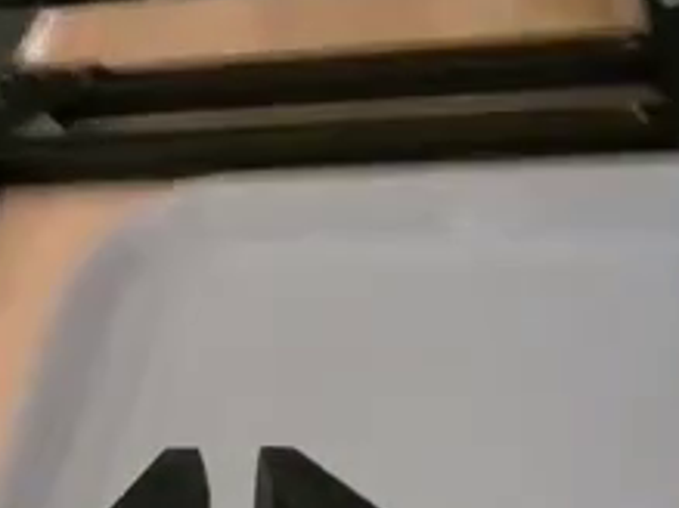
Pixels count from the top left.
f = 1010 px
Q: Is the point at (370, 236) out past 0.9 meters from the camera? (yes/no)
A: No.
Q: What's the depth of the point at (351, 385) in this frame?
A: About 0.361 meters.
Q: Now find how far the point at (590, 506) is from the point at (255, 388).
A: About 0.117 meters.
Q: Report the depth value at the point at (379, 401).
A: About 0.355 meters.
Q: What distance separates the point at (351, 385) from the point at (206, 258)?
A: About 0.093 meters.
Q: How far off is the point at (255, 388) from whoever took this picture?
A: About 0.364 meters.
